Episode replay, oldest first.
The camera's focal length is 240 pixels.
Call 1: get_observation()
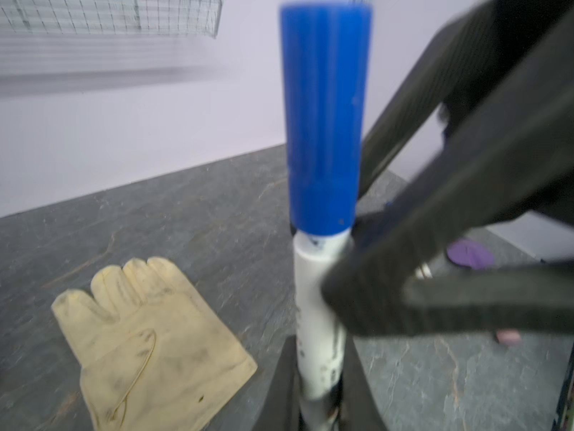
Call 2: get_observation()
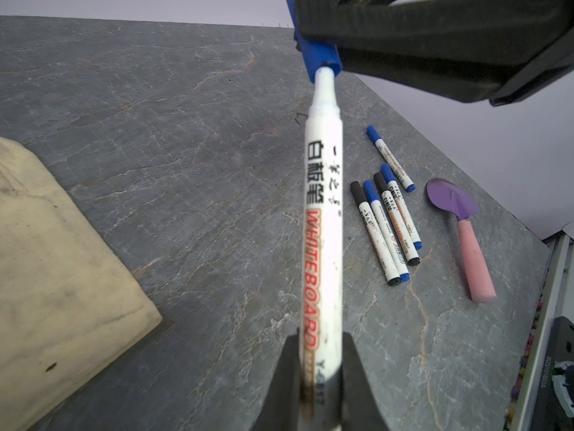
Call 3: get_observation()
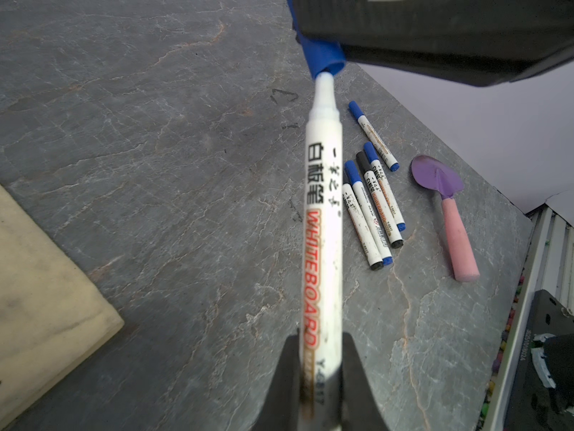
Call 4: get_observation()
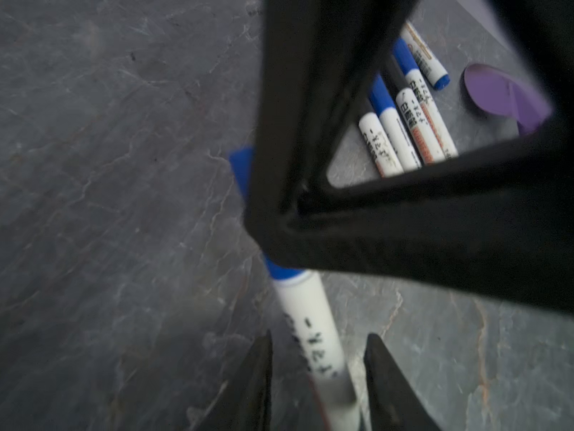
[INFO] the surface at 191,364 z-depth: 4.2 inches
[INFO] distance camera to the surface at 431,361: 4.9 inches
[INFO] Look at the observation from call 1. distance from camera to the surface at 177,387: 10.9 inches
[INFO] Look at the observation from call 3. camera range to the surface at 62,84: 11.2 inches
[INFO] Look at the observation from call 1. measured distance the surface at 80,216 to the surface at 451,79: 22.7 inches
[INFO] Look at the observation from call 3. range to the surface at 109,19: 14.2 inches
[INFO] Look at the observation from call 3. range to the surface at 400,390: 8.0 inches
